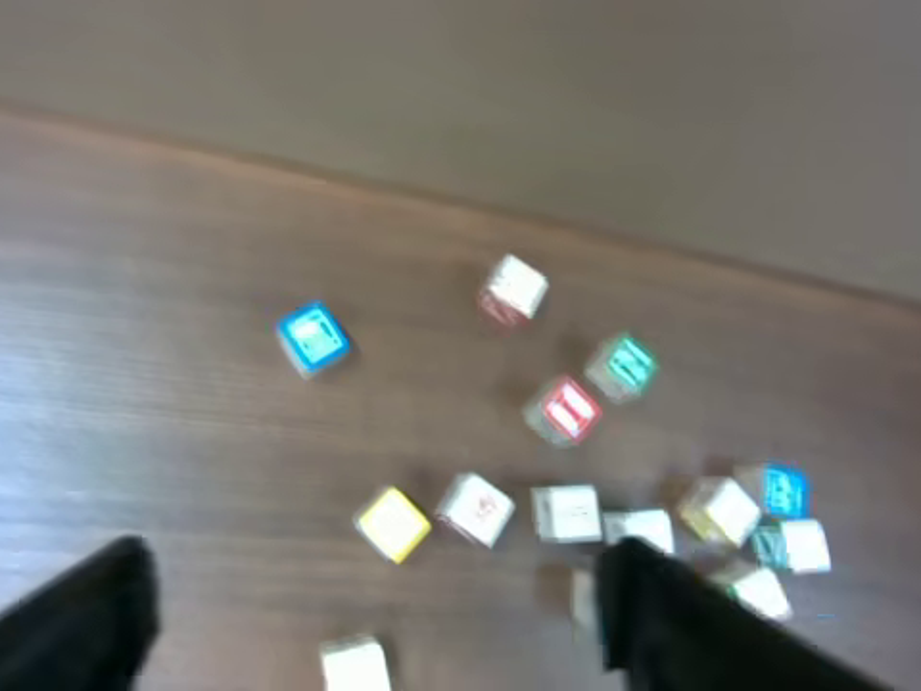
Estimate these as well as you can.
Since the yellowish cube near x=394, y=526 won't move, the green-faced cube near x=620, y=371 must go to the left in the image to meet it.
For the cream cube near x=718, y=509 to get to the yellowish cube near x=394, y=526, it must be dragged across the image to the left.
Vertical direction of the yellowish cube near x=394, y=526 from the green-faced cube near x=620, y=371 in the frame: down
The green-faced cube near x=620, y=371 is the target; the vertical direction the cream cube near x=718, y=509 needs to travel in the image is up.
